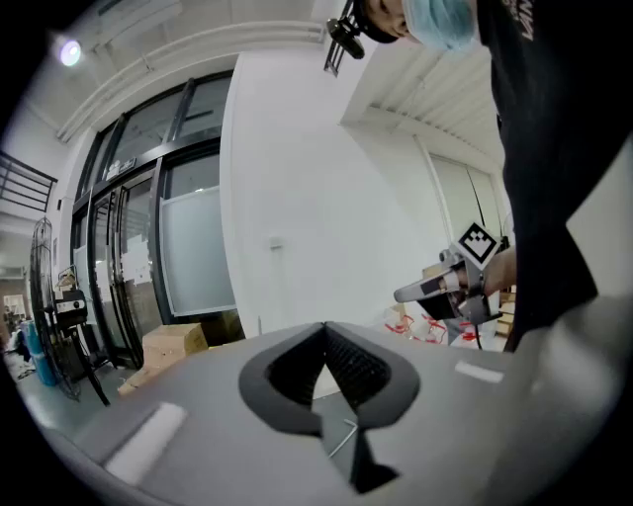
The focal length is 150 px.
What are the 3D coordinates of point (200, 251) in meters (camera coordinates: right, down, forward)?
(-1.176, -0.007, 1.252)

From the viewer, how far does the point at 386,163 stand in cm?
130.2

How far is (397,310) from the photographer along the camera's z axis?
1.170m

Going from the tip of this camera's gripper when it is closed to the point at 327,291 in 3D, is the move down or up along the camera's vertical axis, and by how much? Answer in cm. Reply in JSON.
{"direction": "down", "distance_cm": 24.6}

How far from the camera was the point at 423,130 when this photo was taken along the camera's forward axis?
139.8cm

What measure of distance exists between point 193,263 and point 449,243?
109.99 inches

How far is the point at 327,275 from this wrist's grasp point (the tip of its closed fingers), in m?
1.031

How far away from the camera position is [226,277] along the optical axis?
1289 millimetres

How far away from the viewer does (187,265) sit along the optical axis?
122.2 cm

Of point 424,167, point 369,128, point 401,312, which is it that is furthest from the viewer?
point 424,167

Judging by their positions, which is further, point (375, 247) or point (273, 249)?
point (375, 247)

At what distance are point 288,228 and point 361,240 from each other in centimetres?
59.4

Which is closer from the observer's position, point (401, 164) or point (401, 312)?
point (401, 312)

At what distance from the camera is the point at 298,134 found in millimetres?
1129

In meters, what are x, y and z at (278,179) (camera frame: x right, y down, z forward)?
(-0.321, -0.576, 1.086)

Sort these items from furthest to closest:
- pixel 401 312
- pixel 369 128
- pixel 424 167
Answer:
pixel 424 167
pixel 369 128
pixel 401 312

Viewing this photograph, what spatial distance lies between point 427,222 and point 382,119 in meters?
1.261

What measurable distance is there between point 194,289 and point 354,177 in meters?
1.885

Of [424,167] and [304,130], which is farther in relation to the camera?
[424,167]

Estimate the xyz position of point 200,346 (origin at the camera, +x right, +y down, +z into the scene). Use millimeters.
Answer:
(-982, 780, 917)

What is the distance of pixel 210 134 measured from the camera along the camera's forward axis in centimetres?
116.7

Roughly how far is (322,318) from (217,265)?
1.102 m

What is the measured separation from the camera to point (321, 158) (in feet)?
3.818

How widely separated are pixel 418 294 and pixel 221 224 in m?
1.591

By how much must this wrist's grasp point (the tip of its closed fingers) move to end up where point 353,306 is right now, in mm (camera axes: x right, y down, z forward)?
(271, 392, 1047)

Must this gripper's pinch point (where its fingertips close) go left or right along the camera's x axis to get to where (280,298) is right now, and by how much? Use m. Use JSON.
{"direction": "left", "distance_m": 0.293}

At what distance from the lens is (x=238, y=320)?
1.744 metres
